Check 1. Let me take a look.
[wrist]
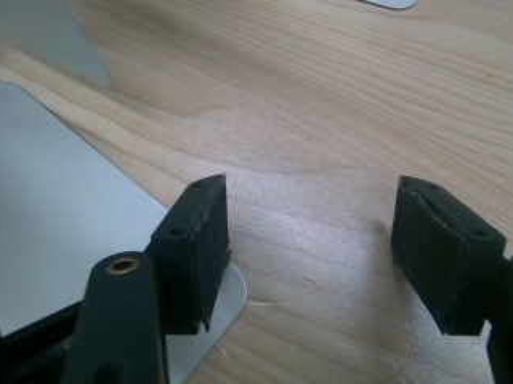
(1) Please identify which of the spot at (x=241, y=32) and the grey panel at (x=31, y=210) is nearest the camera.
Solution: the grey panel at (x=31, y=210)
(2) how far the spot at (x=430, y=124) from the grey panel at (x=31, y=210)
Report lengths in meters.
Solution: roughly 0.144 m
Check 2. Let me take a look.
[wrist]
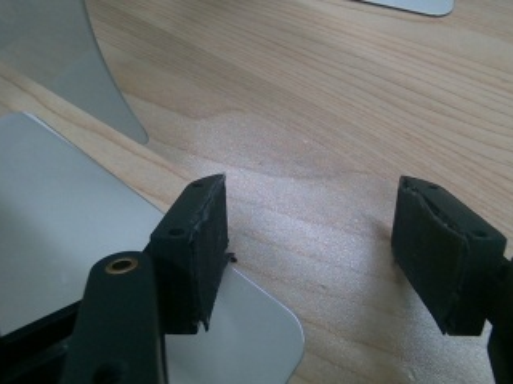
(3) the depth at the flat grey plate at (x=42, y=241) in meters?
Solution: roughly 0.108 m
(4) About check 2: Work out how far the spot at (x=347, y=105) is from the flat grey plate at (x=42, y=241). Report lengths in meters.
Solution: roughly 0.114 m
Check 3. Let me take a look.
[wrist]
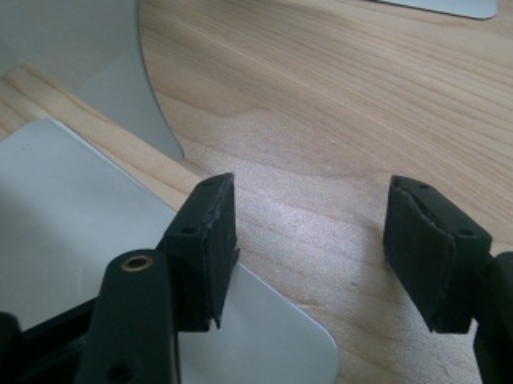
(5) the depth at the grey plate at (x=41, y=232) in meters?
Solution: roughly 0.114 m
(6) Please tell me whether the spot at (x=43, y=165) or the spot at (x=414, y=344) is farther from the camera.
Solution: the spot at (x=43, y=165)
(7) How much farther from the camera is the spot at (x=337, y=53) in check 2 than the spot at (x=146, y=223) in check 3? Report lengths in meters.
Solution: 0.040 m
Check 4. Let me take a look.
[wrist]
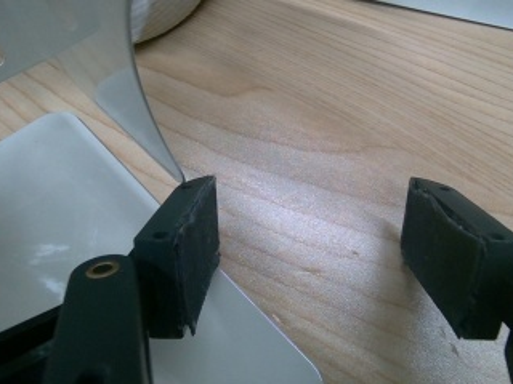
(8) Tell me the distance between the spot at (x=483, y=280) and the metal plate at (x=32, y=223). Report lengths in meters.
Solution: roughly 0.127 m
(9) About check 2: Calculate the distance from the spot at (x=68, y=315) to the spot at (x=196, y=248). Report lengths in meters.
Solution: roughly 0.025 m
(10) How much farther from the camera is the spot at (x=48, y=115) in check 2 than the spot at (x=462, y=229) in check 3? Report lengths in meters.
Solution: 0.074 m
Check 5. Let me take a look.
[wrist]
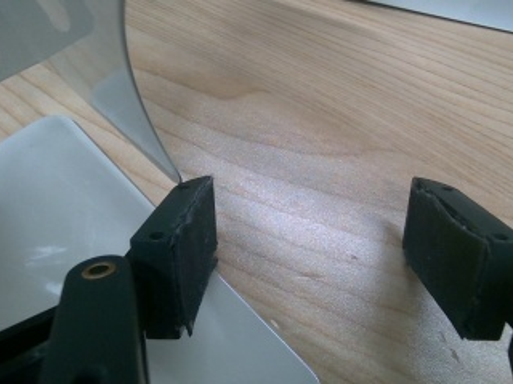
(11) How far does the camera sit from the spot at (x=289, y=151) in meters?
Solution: roughly 0.124 m
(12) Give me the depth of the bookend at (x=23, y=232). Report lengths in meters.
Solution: roughly 0.115 m
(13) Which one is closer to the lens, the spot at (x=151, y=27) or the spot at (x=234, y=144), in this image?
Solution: the spot at (x=234, y=144)
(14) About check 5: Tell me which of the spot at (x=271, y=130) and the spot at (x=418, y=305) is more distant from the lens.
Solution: the spot at (x=271, y=130)
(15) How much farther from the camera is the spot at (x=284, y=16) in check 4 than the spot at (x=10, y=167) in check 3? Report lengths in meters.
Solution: 0.033 m
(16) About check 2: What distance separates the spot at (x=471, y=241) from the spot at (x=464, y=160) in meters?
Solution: roughly 0.071 m
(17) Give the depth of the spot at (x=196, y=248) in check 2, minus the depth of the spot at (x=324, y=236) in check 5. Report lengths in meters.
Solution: -0.040 m
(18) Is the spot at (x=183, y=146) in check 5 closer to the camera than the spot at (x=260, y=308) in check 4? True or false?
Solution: false
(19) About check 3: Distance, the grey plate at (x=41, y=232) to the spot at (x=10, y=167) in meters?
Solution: roughly 0.033 m
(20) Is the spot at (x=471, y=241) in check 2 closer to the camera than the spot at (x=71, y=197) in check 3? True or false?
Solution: true
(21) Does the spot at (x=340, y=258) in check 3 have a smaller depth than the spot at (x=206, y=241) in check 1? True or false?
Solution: false
